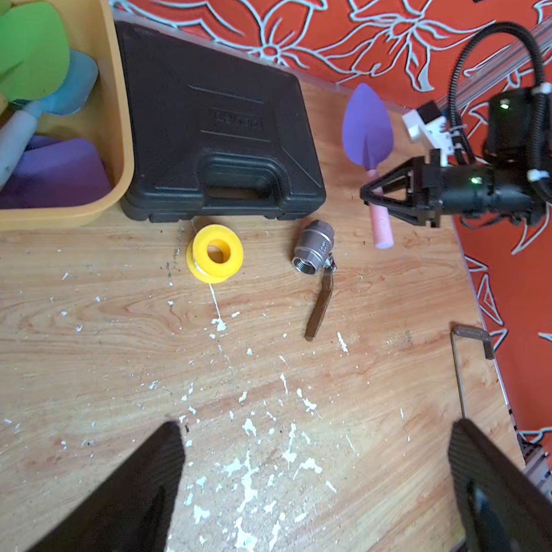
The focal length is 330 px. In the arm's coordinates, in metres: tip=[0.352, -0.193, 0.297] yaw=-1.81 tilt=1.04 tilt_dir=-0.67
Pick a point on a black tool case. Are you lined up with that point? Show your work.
Black tool case: at (226, 156)
Going straight down, the gripper lands at: (141, 418)
Offset right in the picture ~ 0.024 m
Offset up in the picture ~ 0.240 m
Picture right, in the arm's axes = (cos(yaw), sin(yaw)) = (cos(-1.81), sin(-1.81)) = (-0.237, -0.972)
Picture up, in the arm's axes = (-sin(yaw), cos(yaw)) = (0.972, -0.237)
Move = offset right * picture right + offset up * picture up = 0.024 * (-0.237, -0.972) + 0.240 * (0.972, -0.237) = (0.228, -0.080) m
Goal = tip + move = (0.352, -0.193) + (0.228, -0.080) = (0.580, -0.273) m
Distance to move = sqrt(0.228**2 + (-0.080)**2) = 0.242 m
Lined up (within 0.02 m)? 0.242 >= 0.02, so no
